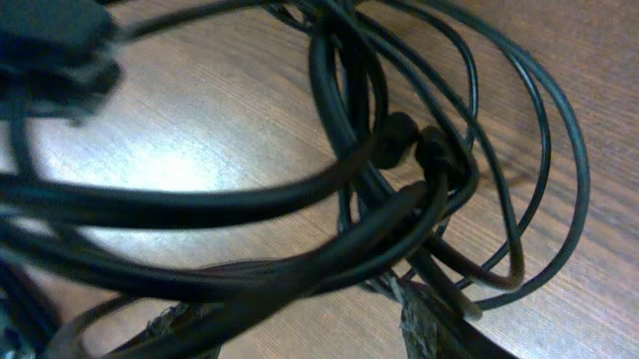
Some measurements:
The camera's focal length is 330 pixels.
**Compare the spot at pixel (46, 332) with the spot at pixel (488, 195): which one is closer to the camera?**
That's the spot at pixel (488, 195).

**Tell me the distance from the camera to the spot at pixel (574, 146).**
Roughly 15.4 cm from the viewpoint.

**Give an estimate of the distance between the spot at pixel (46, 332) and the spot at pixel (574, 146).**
That's roughly 46.2 cm.

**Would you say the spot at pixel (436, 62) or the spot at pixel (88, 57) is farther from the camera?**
The spot at pixel (436, 62) lies farther out.

